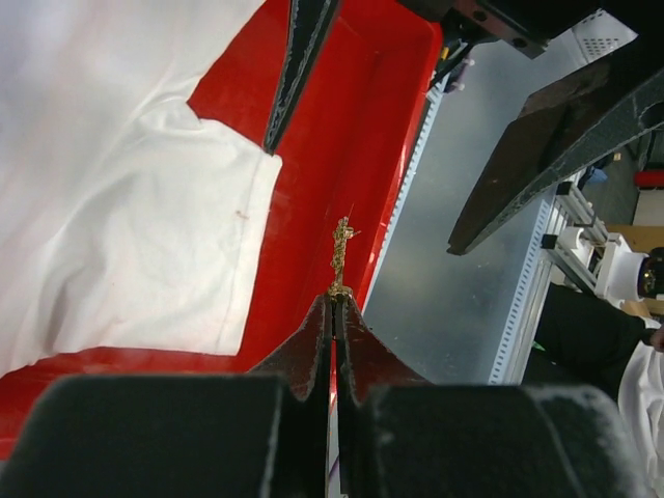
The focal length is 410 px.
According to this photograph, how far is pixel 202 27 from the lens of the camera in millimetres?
315

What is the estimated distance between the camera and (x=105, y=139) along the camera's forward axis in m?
0.287

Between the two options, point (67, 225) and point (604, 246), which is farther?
point (604, 246)

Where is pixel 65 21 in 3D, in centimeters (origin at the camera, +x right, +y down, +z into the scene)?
(-14.6, -12.3, 21.6)

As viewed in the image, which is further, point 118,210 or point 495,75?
point 495,75

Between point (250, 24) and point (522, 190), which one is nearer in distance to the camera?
point (522, 190)

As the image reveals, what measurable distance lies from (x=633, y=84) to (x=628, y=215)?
13.791 feet

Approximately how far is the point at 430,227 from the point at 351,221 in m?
0.184

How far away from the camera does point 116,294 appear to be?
303 millimetres

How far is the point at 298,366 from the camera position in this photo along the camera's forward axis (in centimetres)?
8.2

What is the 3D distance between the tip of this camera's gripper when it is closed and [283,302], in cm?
27.0

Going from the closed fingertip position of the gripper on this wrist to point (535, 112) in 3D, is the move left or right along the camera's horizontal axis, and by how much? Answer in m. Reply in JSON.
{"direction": "right", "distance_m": 0.079}

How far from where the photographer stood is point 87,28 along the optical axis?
0.234m

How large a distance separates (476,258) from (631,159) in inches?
146.61

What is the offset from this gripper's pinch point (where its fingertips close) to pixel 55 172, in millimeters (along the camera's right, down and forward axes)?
(-177, -68, 104)

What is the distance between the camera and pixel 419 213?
0.538 metres

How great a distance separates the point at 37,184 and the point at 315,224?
245mm

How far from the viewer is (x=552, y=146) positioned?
0.454 ft

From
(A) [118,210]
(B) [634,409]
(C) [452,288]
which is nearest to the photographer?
(A) [118,210]

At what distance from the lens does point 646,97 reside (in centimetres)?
11.8

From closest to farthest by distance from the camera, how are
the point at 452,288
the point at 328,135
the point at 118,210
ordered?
1. the point at 118,210
2. the point at 328,135
3. the point at 452,288

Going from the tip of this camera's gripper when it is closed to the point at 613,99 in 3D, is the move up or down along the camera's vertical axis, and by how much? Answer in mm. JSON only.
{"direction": "up", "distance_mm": 65}

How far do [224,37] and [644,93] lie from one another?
0.307 m

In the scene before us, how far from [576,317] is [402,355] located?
1.771 feet

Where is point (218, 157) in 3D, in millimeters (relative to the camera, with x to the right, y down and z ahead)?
(-103, -81, 349)

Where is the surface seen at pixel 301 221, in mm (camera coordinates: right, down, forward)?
(-37, -30, 417)

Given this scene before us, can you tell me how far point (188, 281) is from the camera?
13.58 inches
